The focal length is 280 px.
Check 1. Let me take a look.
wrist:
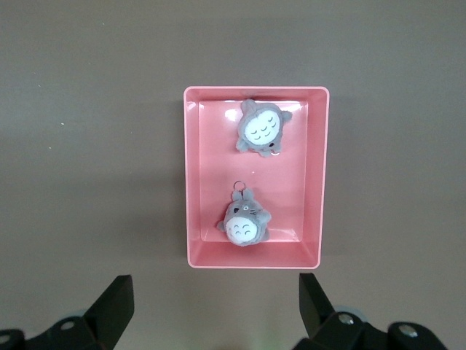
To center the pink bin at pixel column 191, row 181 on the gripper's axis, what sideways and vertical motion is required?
0.066 metres left, 0.008 metres up.
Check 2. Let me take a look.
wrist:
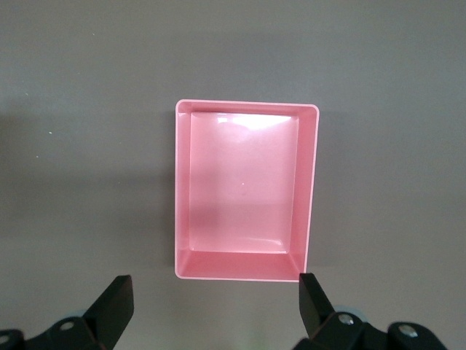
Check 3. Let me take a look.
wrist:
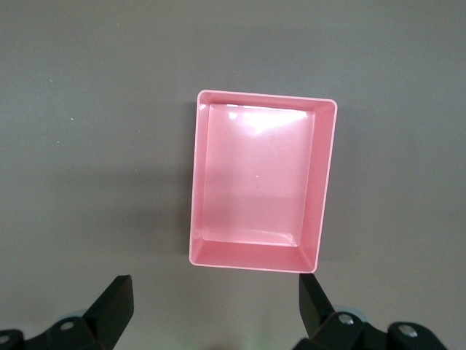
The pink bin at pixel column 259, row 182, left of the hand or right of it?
Right.
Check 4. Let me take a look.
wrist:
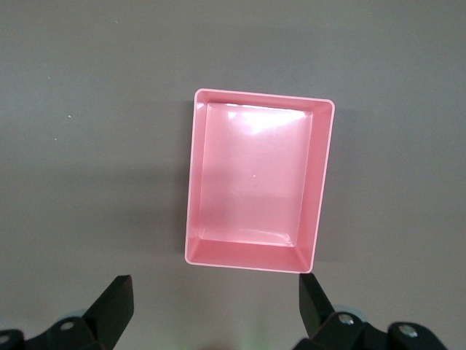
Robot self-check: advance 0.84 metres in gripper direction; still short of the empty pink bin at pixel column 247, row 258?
Nope.
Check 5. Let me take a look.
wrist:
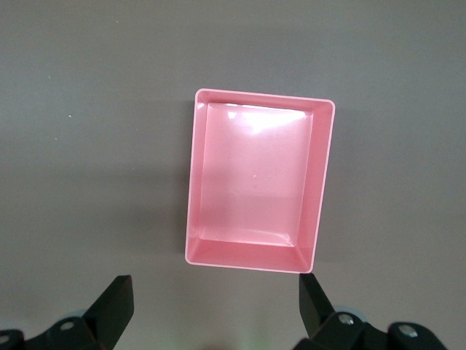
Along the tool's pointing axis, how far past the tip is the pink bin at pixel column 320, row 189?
0.353 metres.
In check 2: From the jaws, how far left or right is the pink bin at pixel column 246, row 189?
0.039 metres right.
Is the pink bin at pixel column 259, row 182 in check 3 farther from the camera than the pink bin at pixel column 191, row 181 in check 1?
Yep.
